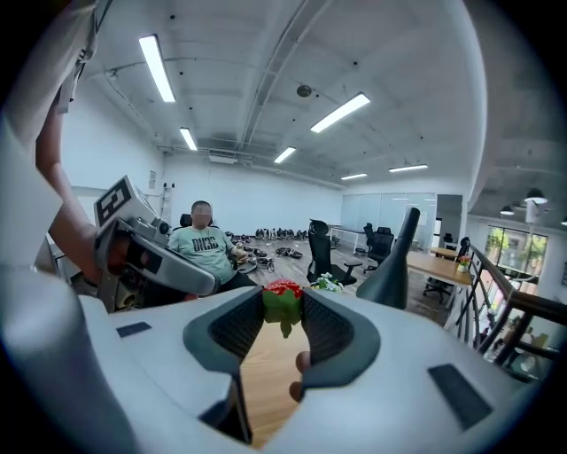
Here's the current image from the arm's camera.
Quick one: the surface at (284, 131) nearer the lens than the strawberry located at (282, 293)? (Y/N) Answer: N
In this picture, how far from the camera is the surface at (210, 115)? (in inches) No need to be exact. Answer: Estimated at 96 in.
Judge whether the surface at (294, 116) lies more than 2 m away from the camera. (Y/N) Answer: Y
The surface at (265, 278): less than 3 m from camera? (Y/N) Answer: Y
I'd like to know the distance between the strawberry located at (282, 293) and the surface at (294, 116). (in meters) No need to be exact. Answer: Roughly 3.89 m.
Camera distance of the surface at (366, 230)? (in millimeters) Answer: 4170 mm, roughly.
